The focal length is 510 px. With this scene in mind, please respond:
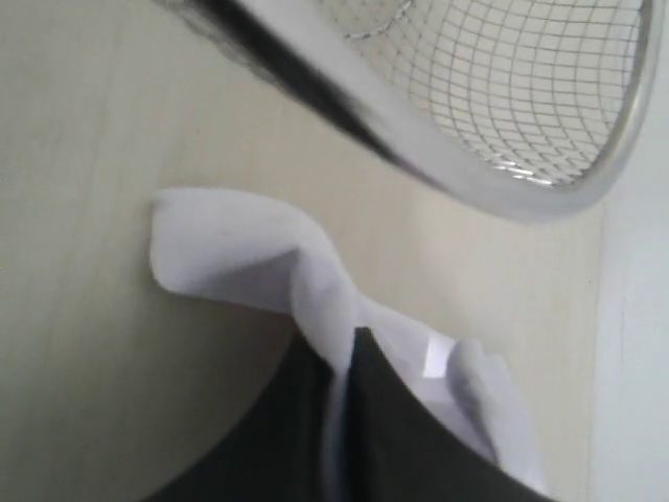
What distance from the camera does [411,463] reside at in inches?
2.61

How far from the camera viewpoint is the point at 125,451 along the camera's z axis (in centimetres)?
9.5

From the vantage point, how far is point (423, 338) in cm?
17.3

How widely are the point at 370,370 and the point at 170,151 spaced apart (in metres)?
0.057

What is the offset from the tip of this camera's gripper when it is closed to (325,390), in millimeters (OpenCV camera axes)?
(-1, -3, -27)

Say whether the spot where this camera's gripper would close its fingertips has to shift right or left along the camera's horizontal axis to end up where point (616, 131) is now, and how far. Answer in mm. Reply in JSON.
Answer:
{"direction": "right", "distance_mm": 71}

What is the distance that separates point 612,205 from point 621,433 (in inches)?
6.00

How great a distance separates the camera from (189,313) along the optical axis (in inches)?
4.14

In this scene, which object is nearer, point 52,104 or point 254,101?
point 52,104

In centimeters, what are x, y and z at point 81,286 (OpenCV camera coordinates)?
(-4.3, 1.0, 8.9)

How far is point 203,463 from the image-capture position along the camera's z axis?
6.7 cm

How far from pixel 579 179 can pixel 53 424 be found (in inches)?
4.34

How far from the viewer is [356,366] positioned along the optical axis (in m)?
0.096

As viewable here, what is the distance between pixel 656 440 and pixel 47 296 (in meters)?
0.379

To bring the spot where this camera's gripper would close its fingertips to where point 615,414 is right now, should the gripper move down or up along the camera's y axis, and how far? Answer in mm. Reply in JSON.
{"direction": "down", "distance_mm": 91}

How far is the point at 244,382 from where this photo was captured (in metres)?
0.116

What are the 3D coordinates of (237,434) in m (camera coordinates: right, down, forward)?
(-0.014, 0.030, 0.075)

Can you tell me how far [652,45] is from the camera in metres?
0.148

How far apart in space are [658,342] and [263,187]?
324 millimetres

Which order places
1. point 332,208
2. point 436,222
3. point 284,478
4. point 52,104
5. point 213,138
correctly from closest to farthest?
point 284,478, point 52,104, point 213,138, point 332,208, point 436,222

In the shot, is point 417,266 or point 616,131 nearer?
point 616,131

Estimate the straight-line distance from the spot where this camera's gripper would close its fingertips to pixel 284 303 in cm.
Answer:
1.8

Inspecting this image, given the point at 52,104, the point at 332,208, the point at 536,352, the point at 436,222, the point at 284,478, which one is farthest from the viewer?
the point at 536,352

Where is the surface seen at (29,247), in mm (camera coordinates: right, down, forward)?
(-48, 3, 82)

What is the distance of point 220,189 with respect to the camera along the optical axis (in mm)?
110

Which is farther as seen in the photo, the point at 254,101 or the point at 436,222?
the point at 436,222
